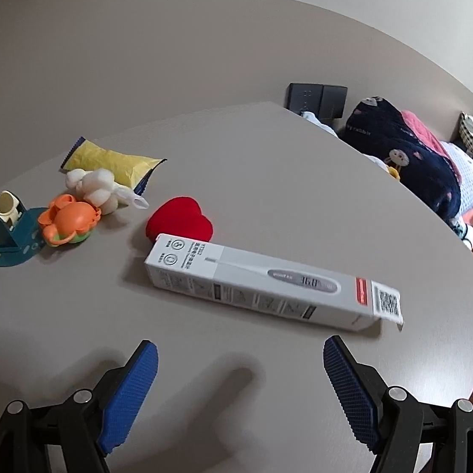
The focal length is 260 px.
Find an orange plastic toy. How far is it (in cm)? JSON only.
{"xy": [70, 222], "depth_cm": 16.7}
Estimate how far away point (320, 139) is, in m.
0.319
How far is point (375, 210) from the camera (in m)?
0.235
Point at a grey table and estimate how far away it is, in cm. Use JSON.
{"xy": [282, 167], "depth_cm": 26.4}
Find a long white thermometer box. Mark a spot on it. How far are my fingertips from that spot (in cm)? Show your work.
Where the fingertips would meet: pixel (242, 347), depth ≈ 12.9 cm
Long white thermometer box: pixel (273, 281), depth ≈ 14.7 cm
Ahead = object depth - fingertip depth = 14.7 - 12.9 = 1.8 cm
Right of the fingertips ≈ 1.8 cm
Down from the fingertips ≈ -3.3 cm
Distance = √(ahead² + right² + down²) = √(1.8² + 1.8² + (-3.3)²) = 4.2 cm
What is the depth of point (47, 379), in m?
0.125
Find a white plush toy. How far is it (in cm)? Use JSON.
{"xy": [95, 188], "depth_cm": 18.1}
